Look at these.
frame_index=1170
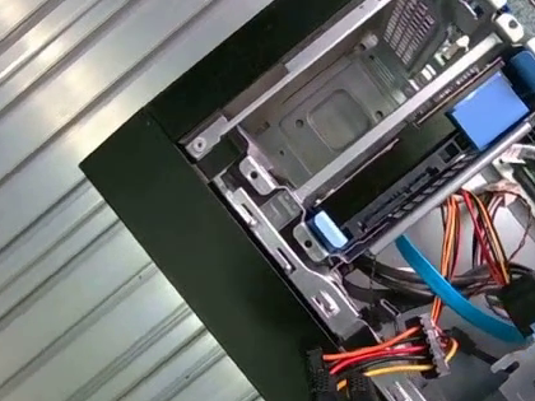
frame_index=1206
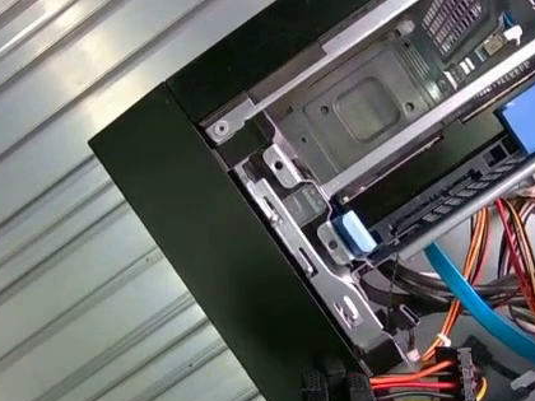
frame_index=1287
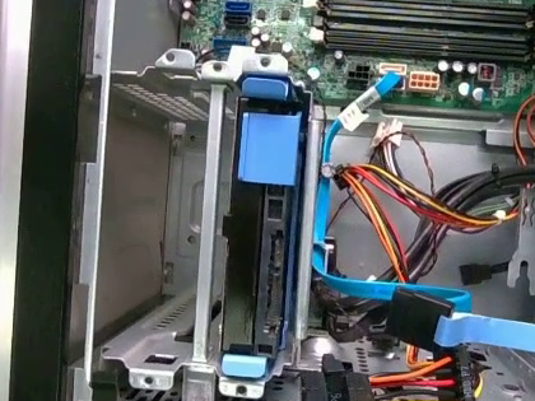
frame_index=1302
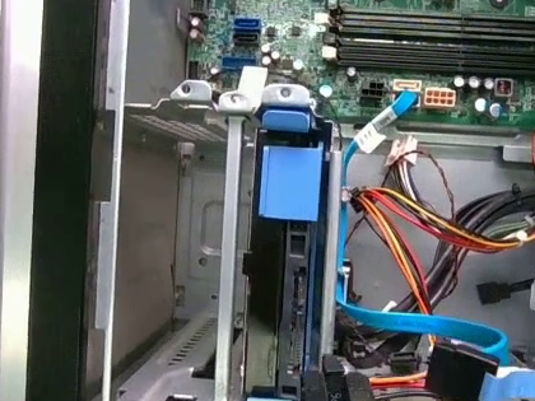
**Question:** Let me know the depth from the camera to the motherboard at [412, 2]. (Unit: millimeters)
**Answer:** 313

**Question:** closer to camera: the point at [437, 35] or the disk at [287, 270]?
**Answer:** disk at [287, 270]

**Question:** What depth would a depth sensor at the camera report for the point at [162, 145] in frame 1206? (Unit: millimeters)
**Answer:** 181

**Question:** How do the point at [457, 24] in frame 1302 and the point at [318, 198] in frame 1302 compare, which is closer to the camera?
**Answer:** point at [318, 198] in frame 1302

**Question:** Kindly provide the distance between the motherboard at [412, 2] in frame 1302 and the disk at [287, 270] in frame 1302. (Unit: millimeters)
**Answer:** 214

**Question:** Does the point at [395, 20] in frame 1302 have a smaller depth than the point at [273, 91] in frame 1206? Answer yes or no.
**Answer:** No

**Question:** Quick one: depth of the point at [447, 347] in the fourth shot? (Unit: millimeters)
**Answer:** 126

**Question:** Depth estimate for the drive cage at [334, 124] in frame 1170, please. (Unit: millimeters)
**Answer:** 362

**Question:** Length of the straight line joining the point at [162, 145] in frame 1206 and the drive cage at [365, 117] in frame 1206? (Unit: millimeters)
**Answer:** 193

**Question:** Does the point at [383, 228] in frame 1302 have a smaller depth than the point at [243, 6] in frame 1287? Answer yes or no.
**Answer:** Yes

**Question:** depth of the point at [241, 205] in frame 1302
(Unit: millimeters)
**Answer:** 192

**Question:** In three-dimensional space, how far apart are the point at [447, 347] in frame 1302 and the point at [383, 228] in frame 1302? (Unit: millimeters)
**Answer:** 152

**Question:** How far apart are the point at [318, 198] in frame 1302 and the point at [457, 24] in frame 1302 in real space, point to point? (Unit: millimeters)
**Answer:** 192

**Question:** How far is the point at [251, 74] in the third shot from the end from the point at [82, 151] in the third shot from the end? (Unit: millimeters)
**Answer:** 232

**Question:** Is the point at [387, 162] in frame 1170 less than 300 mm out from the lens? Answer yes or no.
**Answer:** Yes

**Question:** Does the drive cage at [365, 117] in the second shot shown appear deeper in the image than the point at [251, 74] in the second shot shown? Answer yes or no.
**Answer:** Yes

